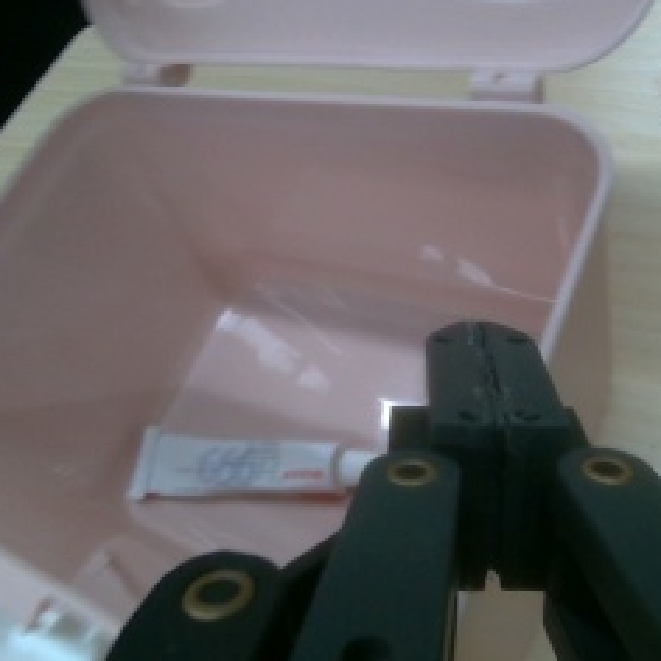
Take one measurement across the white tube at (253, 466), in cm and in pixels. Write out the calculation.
Real span ≈ 2.5 cm
Opposite edges: (252, 439), (254, 493)
Span in the image = √((254 − 252)² + (493 − 439)²) = 54 px
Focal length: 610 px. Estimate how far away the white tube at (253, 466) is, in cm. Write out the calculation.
Depth = focal length × real span / span in the image = 610 × 2.5 / 54 = 28.2 cm
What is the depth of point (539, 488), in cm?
7.7
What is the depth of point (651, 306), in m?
0.267
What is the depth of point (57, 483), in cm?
26.9
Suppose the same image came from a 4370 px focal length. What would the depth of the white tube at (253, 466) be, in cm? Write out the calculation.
Depth = focal length × real span / span in the image = 4370 × 2.5 / 54 = 202.3 cm
